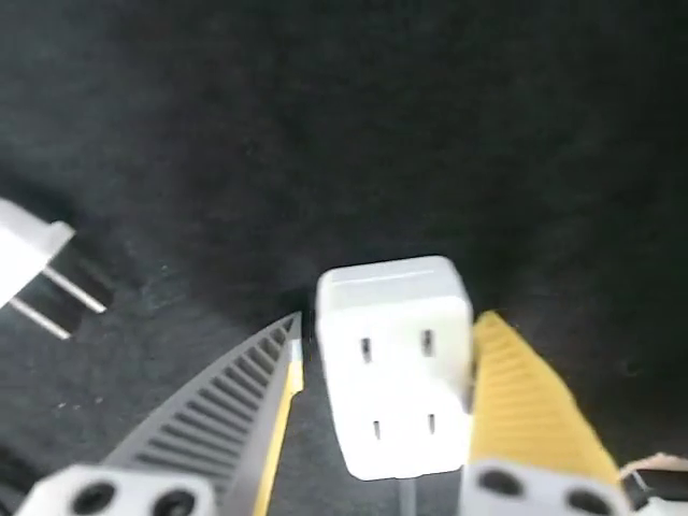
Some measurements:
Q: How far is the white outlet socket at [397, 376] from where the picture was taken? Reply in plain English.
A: Depth: 9.8 cm.
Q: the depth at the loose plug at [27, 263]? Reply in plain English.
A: I'd estimate 10.2 cm.
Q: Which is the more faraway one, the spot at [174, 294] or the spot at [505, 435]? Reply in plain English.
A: It would be the spot at [174, 294].
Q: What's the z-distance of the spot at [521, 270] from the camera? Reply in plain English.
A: It's about 11.3 cm away.
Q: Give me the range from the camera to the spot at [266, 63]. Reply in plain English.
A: 9.5 cm or so.
